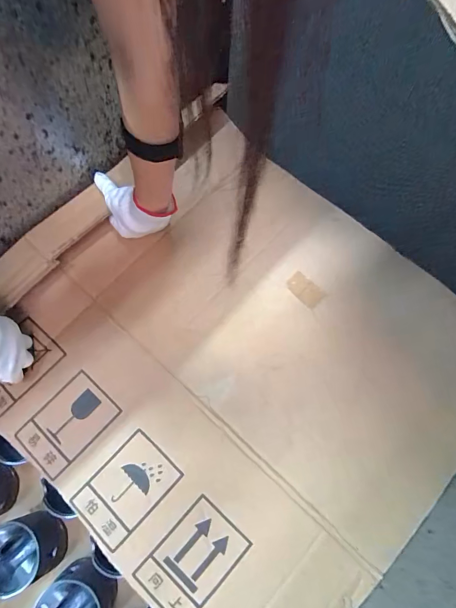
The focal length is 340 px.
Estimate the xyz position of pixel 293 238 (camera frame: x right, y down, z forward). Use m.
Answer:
(0.107, -0.103, 0.590)

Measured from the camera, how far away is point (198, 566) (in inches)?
15.81

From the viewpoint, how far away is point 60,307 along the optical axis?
53.4 centimetres

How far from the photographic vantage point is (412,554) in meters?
0.412

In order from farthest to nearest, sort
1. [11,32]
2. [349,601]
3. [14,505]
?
[14,505] → [349,601] → [11,32]

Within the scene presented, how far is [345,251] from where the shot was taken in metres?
0.582

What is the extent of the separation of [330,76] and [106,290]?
45.4 cm

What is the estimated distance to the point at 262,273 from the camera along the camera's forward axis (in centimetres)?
55.9

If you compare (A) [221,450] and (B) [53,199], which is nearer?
(A) [221,450]

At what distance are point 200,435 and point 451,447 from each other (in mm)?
362

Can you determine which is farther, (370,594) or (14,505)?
(14,505)

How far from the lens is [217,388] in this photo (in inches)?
19.10

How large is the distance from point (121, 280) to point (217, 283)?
160 millimetres

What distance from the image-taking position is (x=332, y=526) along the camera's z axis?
42.7cm

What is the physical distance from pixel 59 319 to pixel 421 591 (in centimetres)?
59.7

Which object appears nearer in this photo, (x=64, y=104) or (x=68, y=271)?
(x=64, y=104)

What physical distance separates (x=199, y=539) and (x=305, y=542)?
140 mm

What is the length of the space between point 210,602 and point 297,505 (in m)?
0.160

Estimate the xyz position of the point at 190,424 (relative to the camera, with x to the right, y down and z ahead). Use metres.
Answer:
(-0.055, 0.173, 0.467)

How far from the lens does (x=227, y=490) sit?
17.08 inches

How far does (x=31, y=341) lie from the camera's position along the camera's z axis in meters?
0.507

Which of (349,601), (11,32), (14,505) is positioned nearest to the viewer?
(11,32)

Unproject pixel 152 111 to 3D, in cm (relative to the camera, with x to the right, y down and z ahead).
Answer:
(-7.1, -17.4, 33.6)
